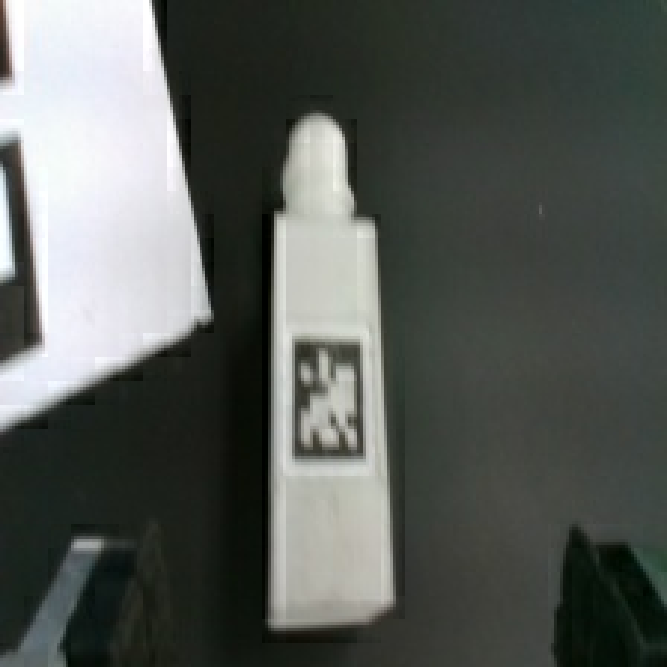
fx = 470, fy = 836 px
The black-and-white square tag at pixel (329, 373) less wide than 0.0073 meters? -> No.
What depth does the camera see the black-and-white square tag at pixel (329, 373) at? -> Close to 130 millimeters.
